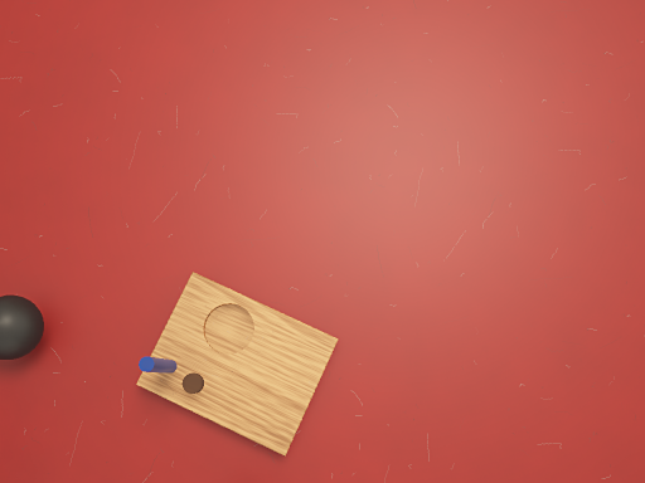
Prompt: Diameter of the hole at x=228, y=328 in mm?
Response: 32

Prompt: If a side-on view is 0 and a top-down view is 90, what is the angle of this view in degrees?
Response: 79

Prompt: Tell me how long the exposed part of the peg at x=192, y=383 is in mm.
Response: 7

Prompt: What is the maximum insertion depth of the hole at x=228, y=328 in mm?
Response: 5

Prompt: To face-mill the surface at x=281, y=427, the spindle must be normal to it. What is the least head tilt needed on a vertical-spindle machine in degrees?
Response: 0

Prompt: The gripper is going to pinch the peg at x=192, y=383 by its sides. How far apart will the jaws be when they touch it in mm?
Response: 12

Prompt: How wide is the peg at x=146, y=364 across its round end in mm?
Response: 8

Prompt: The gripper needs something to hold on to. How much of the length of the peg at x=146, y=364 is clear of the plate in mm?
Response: 59

